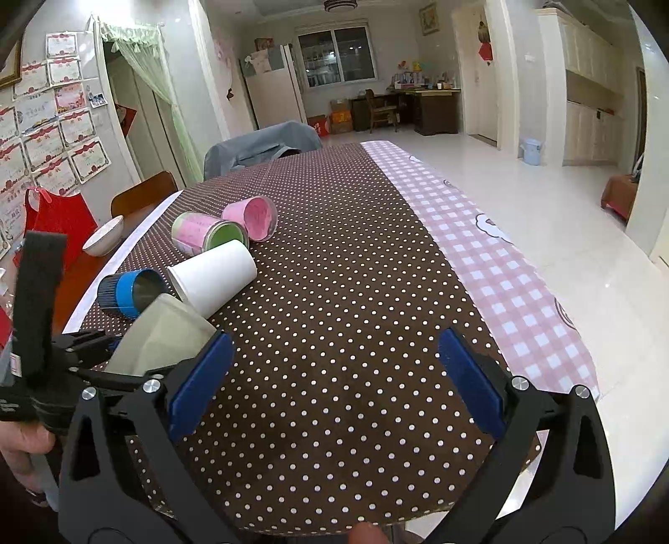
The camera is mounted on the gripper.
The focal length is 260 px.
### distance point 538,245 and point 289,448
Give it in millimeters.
roughly 1663 millimeters

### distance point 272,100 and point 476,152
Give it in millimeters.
roughly 2859 millimeters

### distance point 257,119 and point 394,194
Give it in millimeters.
roughly 3752 millimeters

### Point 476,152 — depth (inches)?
roughly 100.2 inches

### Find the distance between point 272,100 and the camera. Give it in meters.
roughly 3.175 meters

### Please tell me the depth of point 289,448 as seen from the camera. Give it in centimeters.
roughly 14.2 centimeters

